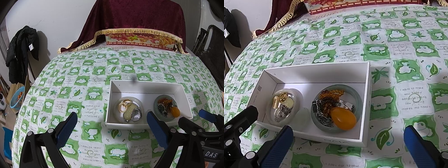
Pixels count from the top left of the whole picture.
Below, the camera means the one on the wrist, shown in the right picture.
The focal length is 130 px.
Q: Estimate the orange oval stone at [343, 118]'s real width, not how big it looks in the image. Report lengths in inches. No need to be exact. Say it as you would aloud.
A: One inch.
Q: For this image, determine the depth of the orange oval stone at [343, 118]. Report lengths in inches. No need to be exact. Say it as you would aloud.
A: Six inches.
